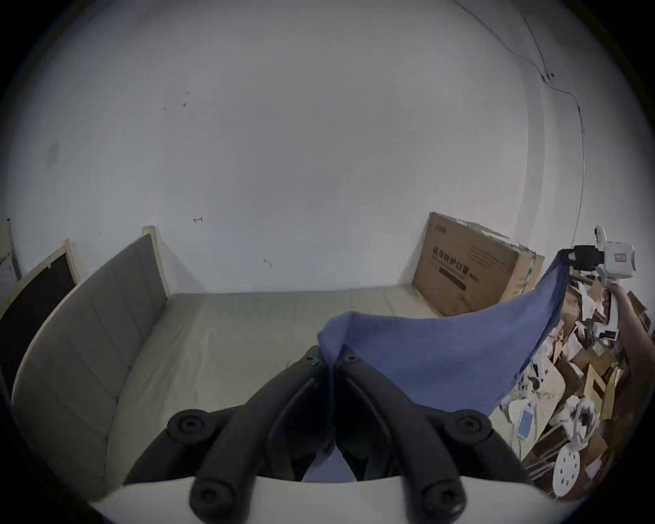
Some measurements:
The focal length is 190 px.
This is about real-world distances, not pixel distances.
The distance separating point (x=227, y=383) and point (x=445, y=174) is roughly 1.44 m.
The camera sees point (x=306, y=103) at a depth of 0.65 m.
The distance from the camera to point (x=278, y=252) is 0.92 m.
Point (x=438, y=270) sits 1.02 m from the camera.
